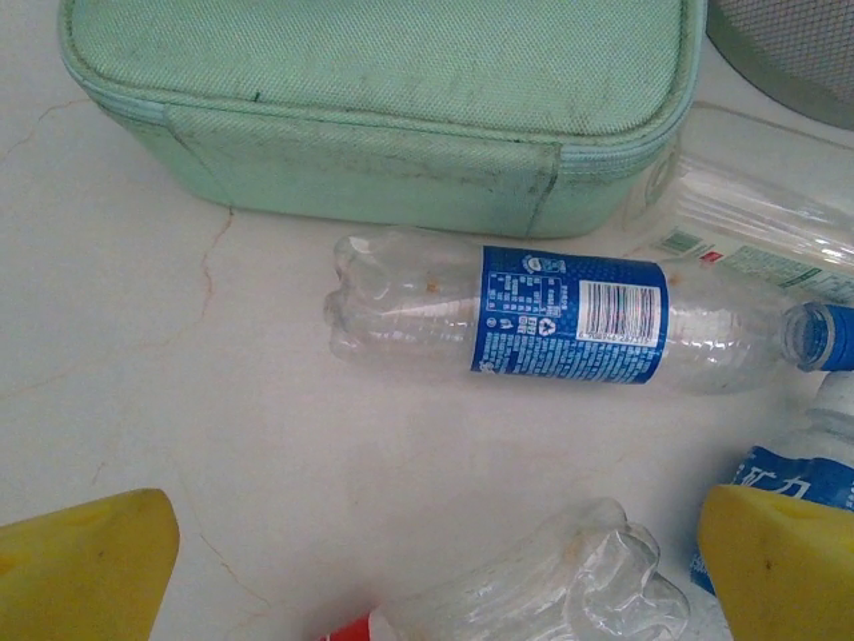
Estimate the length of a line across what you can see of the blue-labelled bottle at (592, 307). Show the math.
Physical size ≈ 5.2 cm
Endpoints: (584, 380), (598, 258)
Size in pixels = sqrt((598 - 584)^2 + (380 - 258)^2) = 123 px
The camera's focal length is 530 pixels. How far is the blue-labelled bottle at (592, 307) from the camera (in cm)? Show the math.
Distance = focal length * physical size / size in pixels = 530 * 5.2 / 123 = 22.4 cm
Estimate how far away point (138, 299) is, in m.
0.274
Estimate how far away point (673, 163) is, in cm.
22.1
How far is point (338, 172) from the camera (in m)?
0.224
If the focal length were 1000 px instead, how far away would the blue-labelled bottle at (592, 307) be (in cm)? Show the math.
Distance = focal length * physical size / size in pixels = 1000 * 5.2 / 123 = 42.3 cm
